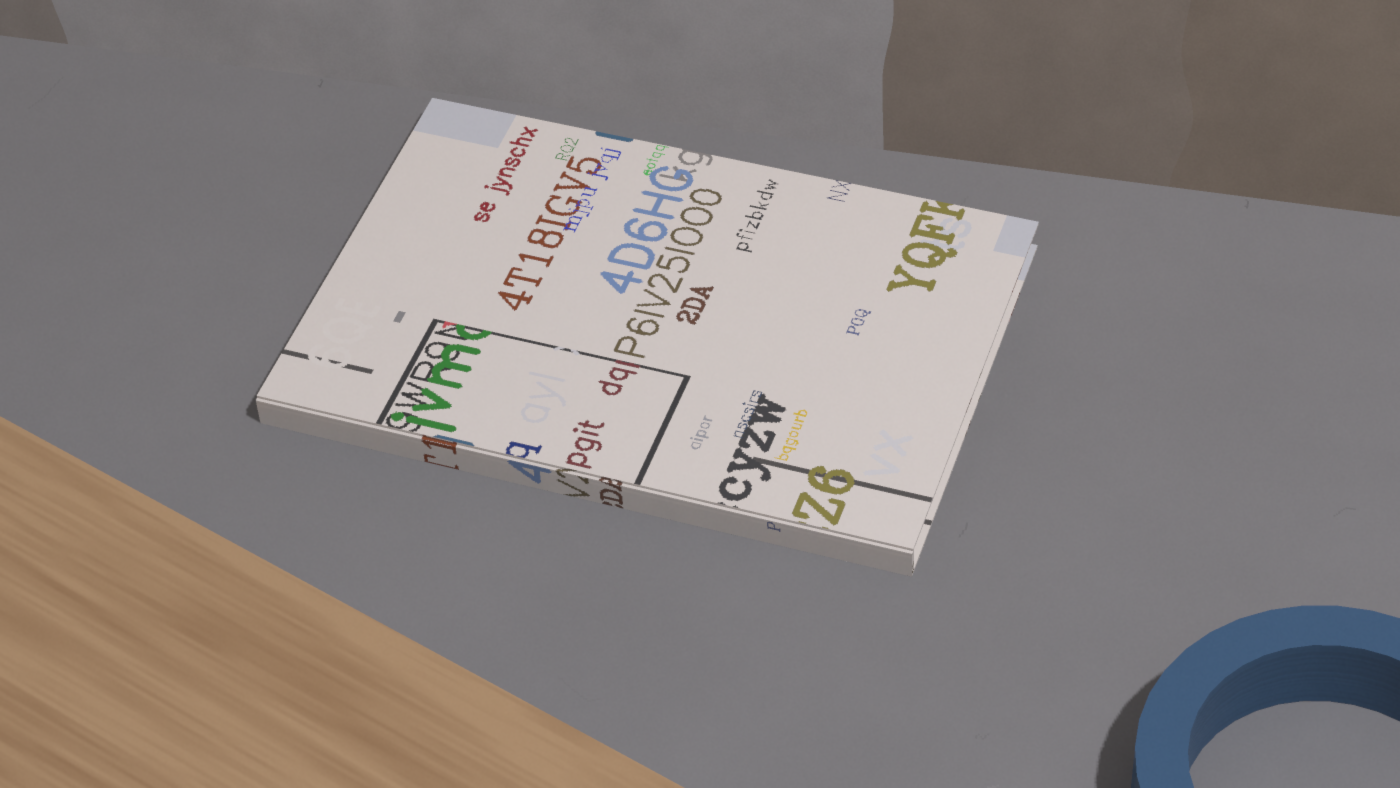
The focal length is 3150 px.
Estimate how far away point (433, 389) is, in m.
0.914
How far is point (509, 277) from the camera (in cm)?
94.4
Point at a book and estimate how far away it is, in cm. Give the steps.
Position in the image: (660, 332)
Edges: (342, 250), (978, 400)
Size in pixels = √((978 − 342)² + (400 − 250)²) = 653 px
Physical size ≈ 20.0 cm
Depth = focal length × physical size / size in pixels = 3150 × 20.0 / 653 = 96.5 cm
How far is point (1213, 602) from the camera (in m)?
0.863
